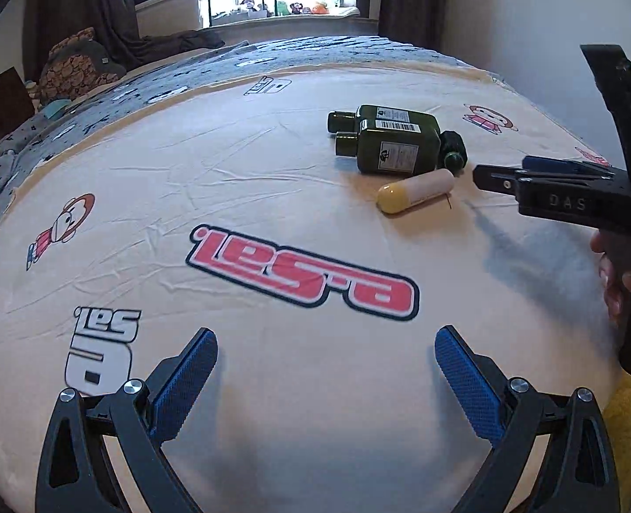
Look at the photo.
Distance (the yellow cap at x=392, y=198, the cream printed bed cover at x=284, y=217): 74 mm
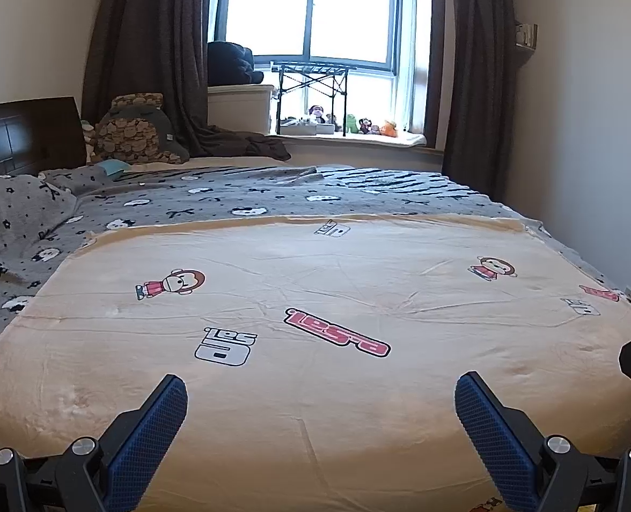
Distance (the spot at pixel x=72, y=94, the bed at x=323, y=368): 1990 mm
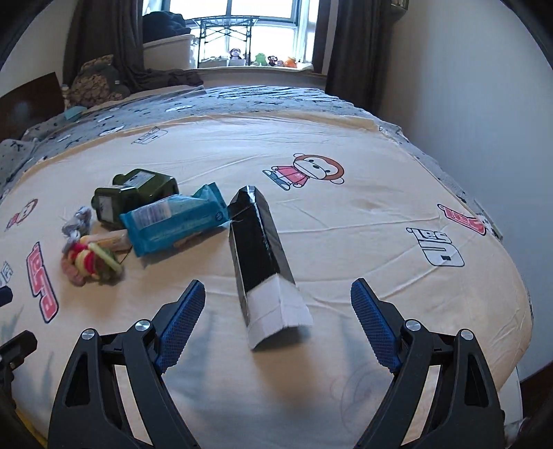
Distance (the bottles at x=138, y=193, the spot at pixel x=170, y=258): 77 mm
